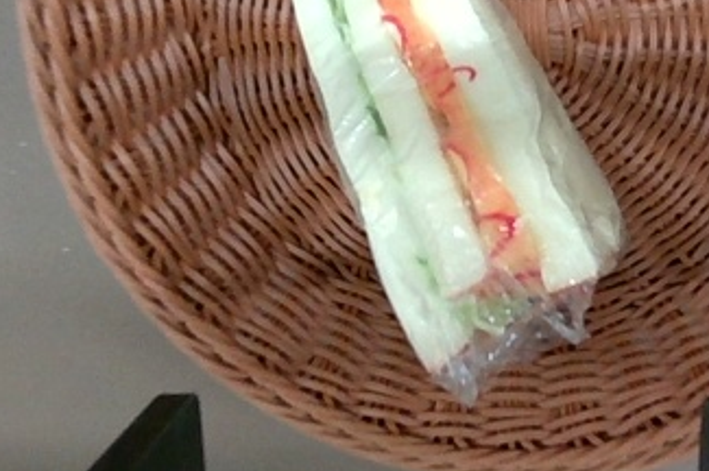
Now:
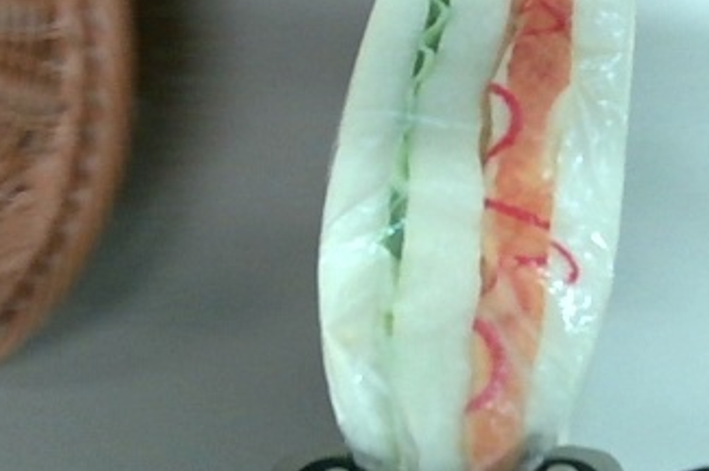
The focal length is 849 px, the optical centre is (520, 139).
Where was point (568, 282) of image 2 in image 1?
moved
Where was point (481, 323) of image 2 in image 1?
moved
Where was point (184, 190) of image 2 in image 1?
out of view
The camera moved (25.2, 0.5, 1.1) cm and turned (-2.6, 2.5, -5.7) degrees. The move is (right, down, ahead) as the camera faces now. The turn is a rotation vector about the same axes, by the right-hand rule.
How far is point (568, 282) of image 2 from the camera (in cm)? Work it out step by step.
Same point in image 1: it moved, so can't triangulate
Depth ≈ 12.5 cm
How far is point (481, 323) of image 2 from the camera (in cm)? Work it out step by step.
Same point in image 1: it moved, so can't triangulate
Depth ≈ 12.2 cm
